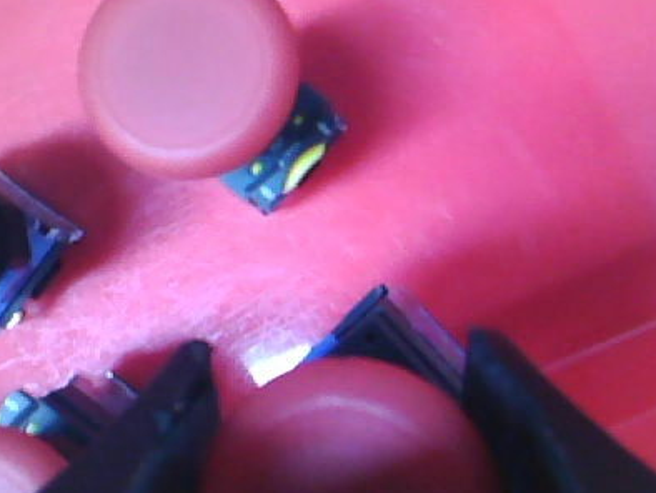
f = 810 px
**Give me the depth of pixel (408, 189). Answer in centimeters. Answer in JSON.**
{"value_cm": 20.8}

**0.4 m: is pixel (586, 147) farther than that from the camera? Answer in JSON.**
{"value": false}

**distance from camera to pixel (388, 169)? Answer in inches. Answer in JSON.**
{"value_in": 8.2}

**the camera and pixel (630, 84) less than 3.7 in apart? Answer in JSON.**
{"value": false}

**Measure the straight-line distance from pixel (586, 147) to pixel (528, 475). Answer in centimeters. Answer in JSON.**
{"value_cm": 13.4}

